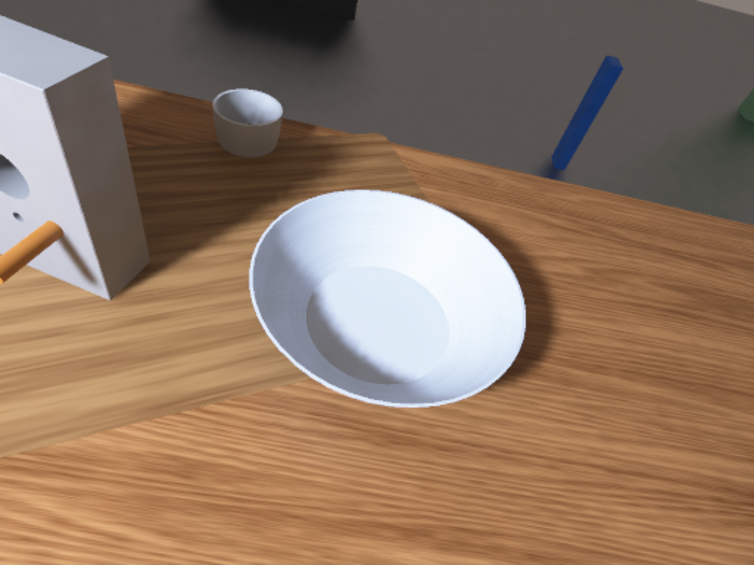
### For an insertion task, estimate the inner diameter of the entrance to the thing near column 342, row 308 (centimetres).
14.6 cm.

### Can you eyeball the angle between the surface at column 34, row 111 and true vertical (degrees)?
0°.

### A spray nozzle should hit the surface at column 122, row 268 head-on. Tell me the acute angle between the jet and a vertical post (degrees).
90°.

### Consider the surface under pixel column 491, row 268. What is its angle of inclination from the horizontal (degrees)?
56°.

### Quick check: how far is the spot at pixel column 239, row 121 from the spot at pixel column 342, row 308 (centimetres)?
19.6 cm.

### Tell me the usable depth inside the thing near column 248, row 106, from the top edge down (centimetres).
2.6 cm.

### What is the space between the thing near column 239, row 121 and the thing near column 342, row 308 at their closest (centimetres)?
9.2 cm.

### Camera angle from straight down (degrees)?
43°.

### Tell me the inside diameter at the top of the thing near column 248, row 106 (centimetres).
4.5 cm.

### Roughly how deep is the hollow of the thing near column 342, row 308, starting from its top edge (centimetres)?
3.6 cm.

